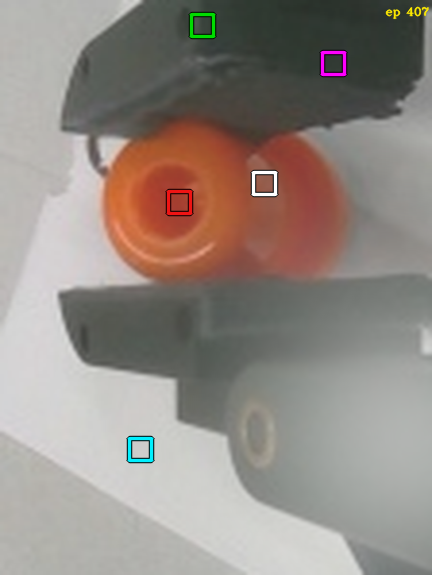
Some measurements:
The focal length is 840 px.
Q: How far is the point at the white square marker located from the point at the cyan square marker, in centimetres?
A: 4.8 centimetres
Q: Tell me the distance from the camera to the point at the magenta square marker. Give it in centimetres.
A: 8.1 centimetres
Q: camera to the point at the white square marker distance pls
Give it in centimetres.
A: 10.2 centimetres
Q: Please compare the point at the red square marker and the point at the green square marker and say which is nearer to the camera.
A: The point at the green square marker
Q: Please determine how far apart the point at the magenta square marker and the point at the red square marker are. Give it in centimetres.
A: 2.8 centimetres
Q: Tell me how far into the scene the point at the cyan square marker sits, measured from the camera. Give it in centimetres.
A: 12.7 centimetres
